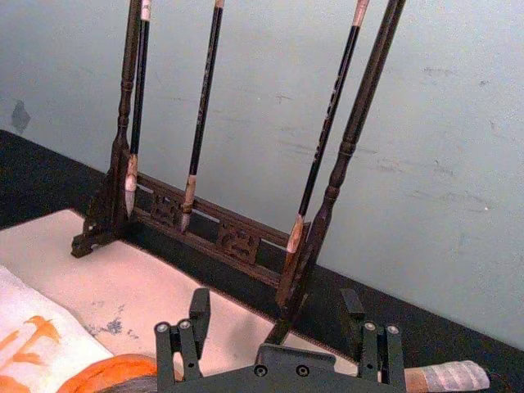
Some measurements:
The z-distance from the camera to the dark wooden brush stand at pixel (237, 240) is 0.33 metres.
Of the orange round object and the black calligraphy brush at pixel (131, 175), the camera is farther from the black calligraphy brush.
